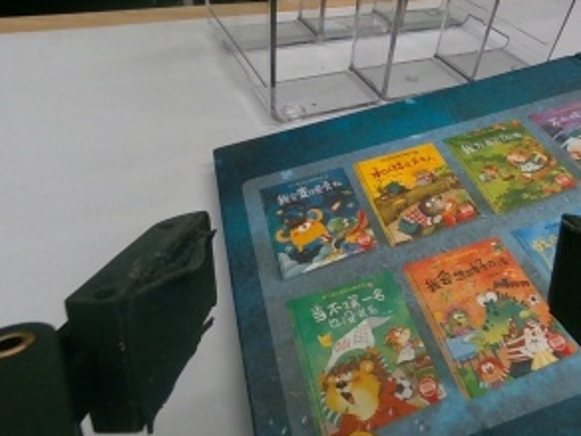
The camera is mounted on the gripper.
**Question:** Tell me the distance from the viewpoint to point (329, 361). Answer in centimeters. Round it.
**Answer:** 15 cm

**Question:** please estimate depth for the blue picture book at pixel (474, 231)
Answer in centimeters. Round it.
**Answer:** 17 cm

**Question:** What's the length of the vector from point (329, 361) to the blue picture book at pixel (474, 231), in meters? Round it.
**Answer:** 0.08 m

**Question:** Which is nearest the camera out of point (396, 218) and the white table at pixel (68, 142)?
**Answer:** point (396, 218)

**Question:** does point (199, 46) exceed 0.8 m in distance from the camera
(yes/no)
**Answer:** no

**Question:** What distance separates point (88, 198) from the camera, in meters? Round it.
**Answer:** 0.22 m

